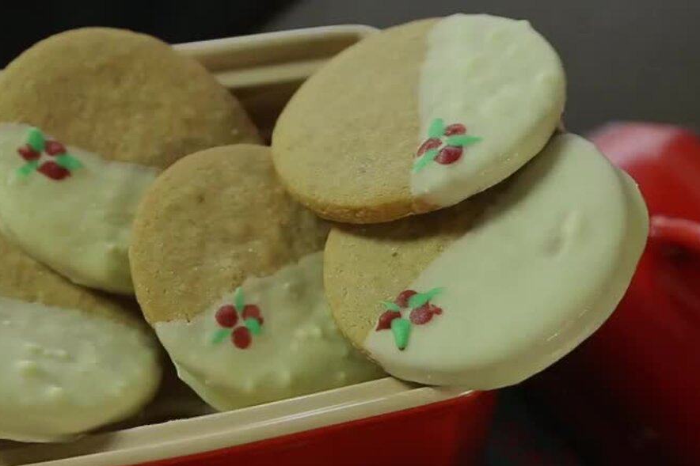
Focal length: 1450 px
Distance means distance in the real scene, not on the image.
Give me the direct distance from the point at (575, 192) to the point at (414, 135). Roughly is fine. Reply in plain English.
=> About 4 cm.
Give me the depth of the cookie at (492, 274). Roughly is fine. Reply in plain English.
=> The camera is 30 cm from the cookie at (492, 274).
Estimate the camera's range to the point at (377, 347). Roughly is fine. Reply in plain English.
=> 30 cm.
What's the distance from my viewpoint to the point at (81, 184)? Roughly is fine. Reply in plain English.
=> Around 33 cm.
How far off is the point at (575, 192) from whoever took this picture? Roughly is fine. Reply in plain English.
=> That's 31 cm.
